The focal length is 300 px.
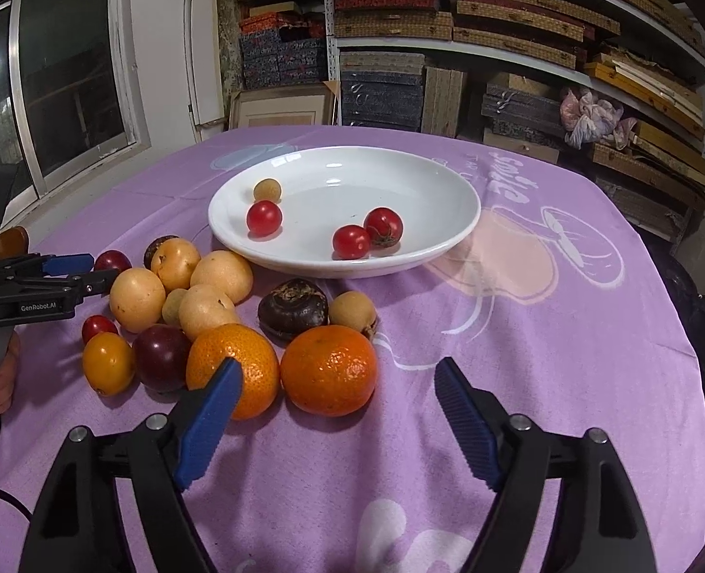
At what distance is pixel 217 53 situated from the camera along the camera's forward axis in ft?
3.728

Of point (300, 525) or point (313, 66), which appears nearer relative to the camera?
point (300, 525)

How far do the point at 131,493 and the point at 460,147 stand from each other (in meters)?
0.668

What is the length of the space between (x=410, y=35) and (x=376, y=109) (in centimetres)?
41.2

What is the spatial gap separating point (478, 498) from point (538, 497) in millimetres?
89

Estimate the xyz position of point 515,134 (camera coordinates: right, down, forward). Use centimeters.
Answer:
(69.0, -62.9, 99.8)

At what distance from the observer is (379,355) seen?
0.162m

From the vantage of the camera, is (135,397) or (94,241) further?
(94,241)

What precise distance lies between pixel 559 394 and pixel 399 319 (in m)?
0.120

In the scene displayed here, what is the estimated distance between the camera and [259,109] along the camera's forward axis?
1.298m

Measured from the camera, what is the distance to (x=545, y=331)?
183 millimetres

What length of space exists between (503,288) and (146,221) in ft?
1.328

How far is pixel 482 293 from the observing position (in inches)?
8.23

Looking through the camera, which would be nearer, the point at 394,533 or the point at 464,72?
the point at 394,533

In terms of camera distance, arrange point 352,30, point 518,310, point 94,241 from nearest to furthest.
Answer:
point 518,310 < point 94,241 < point 352,30

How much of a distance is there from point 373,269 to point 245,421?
4.57 inches

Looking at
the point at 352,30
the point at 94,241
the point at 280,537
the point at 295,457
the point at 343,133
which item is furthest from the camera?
the point at 352,30

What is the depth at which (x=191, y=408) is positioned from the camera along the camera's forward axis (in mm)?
71

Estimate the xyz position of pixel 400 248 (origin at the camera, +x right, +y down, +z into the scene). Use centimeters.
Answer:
(3.9, -3.0, 23.9)

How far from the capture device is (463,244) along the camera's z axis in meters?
0.251

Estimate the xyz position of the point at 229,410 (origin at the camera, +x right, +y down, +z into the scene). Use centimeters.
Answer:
(-4.2, 4.3, 9.1)

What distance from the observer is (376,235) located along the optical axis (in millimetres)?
219

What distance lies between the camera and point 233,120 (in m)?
1.377
